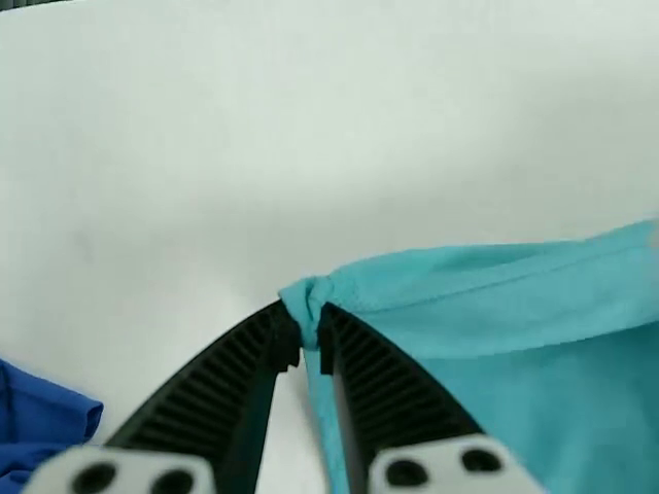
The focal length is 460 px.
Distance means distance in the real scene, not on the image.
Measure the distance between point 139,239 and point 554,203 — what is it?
23.5 cm

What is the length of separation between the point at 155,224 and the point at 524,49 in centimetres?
23.6

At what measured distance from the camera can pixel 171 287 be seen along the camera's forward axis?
267 mm

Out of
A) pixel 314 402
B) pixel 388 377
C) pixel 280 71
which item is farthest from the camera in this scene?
pixel 280 71

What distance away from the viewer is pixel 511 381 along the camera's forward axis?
221 mm

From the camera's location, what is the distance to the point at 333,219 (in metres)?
0.26

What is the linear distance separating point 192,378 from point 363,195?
18.2 cm

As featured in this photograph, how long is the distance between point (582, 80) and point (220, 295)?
0.23m

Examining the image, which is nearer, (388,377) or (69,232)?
(388,377)

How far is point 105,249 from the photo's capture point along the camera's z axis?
276 mm

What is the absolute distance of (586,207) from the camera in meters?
0.25

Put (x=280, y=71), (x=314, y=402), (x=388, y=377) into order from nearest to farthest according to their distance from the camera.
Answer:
1. (x=388, y=377)
2. (x=314, y=402)
3. (x=280, y=71)

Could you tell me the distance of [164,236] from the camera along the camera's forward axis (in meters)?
0.27

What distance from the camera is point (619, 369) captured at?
0.22m

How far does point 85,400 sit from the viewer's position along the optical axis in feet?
0.83

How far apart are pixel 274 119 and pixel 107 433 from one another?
200 millimetres

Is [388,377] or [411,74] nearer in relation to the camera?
[388,377]

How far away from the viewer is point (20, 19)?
312mm

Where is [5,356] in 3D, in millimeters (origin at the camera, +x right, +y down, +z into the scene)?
(-189, 65, 272)

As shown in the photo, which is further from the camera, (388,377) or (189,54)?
(189,54)

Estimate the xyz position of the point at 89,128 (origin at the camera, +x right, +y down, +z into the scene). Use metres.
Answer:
(-0.150, -0.074, 0.293)

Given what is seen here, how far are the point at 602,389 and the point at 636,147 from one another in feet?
0.42

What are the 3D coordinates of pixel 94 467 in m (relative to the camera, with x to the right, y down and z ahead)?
(-0.037, 0.035, 0.073)
